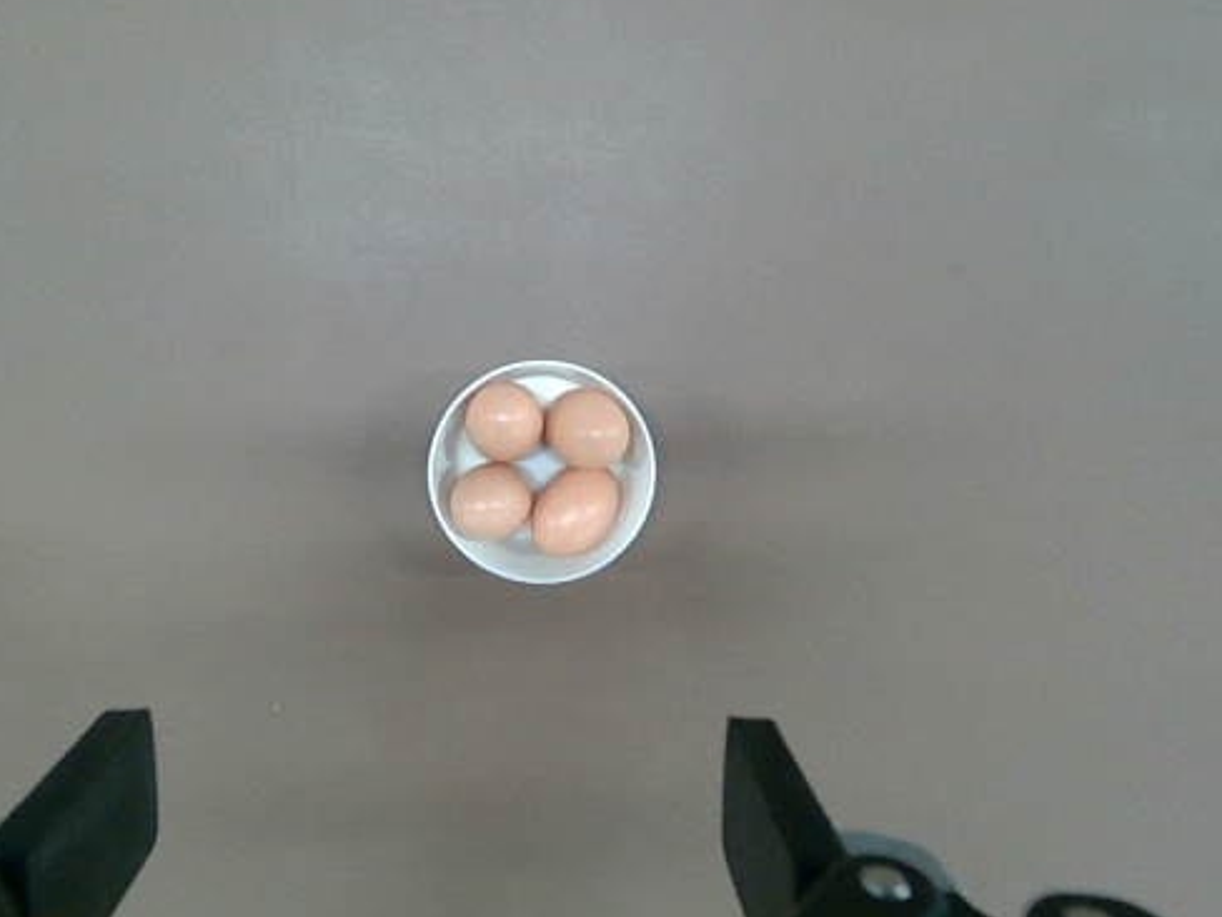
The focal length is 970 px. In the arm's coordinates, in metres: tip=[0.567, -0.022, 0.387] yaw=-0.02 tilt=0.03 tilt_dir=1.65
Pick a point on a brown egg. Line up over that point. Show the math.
Brown egg: at (574, 512)
Where the gripper would land: (487, 442)
Gap right in the image ≈ 0.045 m
Gap up in the image ≈ -0.038 m
Image right, in the arm's axes = (cos(yaw), sin(yaw)) = (cos(-0.02), sin(-0.02)) = (1.000, -0.020)
Image up, in the arm's axes = (-sin(yaw), cos(yaw)) = (0.020, 1.000)
Move = gap right * image right + gap up * image up = 0.045 * (1.000, -0.020) + (-0.038) * (0.020, 1.000) = (0.044, -0.039) m
Goal = tip + move = (0.567, -0.022) + (0.044, -0.039) = (0.611, -0.061) m
Length of the move = sqrt(0.044^2 + (-0.039)^2) = 0.059 m
Lined up before the move (within 0.02 m)? 0.059 >= 0.02, so no
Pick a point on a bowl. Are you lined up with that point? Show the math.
Bowl: at (514, 557)
Where the gripper would land: (487, 442)
Gap right in the image ≈ 0.013 m
Gap up in the image ≈ -0.066 m
Image right, in the arm's axes = (cos(yaw), sin(yaw)) = (cos(-0.02), sin(-0.02)) = (1.000, -0.020)
Image up, in the arm's axes = (-sin(yaw), cos(yaw)) = (0.020, 1.000)
Move = gap right * image right + gap up * image up = 0.013 * (1.000, -0.020) + (-0.066) * (0.020, 1.000) = (0.012, -0.066) m
Goal = tip + move = (0.567, -0.022) + (0.012, -0.066) = (0.579, -0.088) m
Length of the move = sqrt(0.012^2 + (-0.066)^2) = 0.067 m
Lined up (within 0.02 m)? 0.067 >= 0.02, so no
